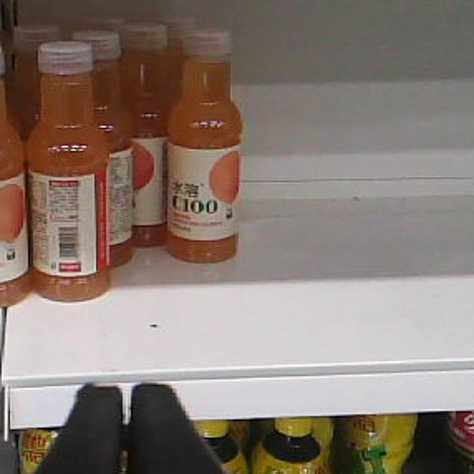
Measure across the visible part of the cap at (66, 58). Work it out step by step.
Physical span ≈ 3.8 cm
Edge pixels: (38, 58), (91, 58)
Span in pixels = 91 - 38 = 53 px
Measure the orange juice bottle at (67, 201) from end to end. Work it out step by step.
Physical span ≈ 19.9 cm
Edge pixels: (66, 42), (69, 300)
Span in pixels = √((69 - 66)² + (300 - 42)²) = 258 px
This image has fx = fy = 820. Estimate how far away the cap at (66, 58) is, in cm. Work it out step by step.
Distance from the camera = focal length × physical span / span in pixels = 820 × 3.8 / 53 = 58.8 cm
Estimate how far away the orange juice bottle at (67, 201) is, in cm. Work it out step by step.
Distance from the camera = focal length × physical span / span in pixels = 820 × 19.9 / 258 = 63.2 cm
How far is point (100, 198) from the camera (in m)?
0.63
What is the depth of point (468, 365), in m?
0.57
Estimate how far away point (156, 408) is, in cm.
10.7
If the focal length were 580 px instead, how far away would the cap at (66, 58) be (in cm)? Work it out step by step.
Distance from the camera = focal length × physical span / span in pixels = 580 × 3.8 / 53 = 41.6 cm
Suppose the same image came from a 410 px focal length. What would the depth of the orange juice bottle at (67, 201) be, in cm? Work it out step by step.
Distance from the camera = focal length × physical span / span in pixels = 410 × 19.9 / 258 = 31.6 cm
